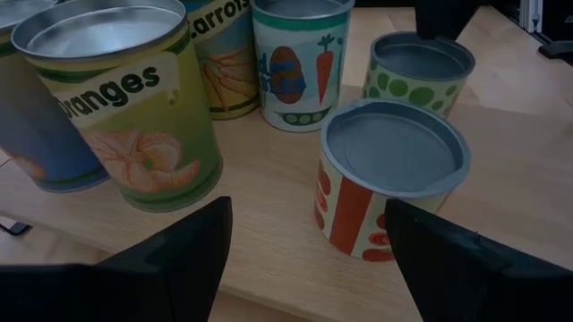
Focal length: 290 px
Looking from the camera, how much further away is pixel (277, 308) than the red-and-white tomato can at (393, 179)? A rough figure will do.
Approx. 2 cm.

How much more distant than pixel (345, 158) is pixel (447, 218)? A rough figure will do.
Approx. 4 cm.

From the camera's point of view, how much farther is pixel (38, 191) than pixel (259, 298)? A rough figure will do.
Approx. 4 cm.

the depth at pixel (355, 218)? A rough figure will do.
Approx. 13 cm.

How far off is pixel (341, 45) from whoever took this picture? A rough figure will do.
Approx. 19 cm.

